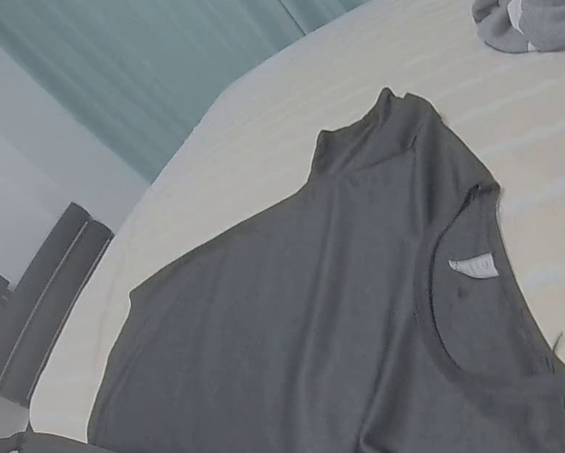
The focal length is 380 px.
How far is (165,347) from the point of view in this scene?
0.483m

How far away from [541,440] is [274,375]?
0.217 meters

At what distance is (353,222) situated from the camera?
1.232 ft

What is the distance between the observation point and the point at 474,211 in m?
0.280

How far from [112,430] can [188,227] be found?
37.1 centimetres

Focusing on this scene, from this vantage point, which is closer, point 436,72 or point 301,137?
point 436,72

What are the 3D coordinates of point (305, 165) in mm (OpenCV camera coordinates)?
(31, -86, 552)

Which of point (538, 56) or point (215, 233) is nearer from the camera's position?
point (538, 56)

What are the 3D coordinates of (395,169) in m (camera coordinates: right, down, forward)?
(0.115, -0.062, 0.389)

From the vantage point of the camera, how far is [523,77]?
1.190 ft

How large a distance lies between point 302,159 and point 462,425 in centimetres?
45.4

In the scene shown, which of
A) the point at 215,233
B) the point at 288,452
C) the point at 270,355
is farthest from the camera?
the point at 215,233

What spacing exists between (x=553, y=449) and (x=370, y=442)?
0.361 feet

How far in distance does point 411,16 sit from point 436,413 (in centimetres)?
85.8

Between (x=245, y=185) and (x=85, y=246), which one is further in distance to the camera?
(x=85, y=246)

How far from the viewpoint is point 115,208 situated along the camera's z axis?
2680 mm

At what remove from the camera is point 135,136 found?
101.50 inches

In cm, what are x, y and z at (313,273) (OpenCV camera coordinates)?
(2.9, 4.4, 36.5)

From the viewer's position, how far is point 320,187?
466 mm

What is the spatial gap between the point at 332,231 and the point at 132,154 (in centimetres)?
263.0

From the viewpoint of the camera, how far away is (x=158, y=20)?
191.2 centimetres

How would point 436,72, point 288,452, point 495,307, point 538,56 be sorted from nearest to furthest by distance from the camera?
point 495,307 → point 288,452 → point 538,56 → point 436,72

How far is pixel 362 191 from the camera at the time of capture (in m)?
0.402
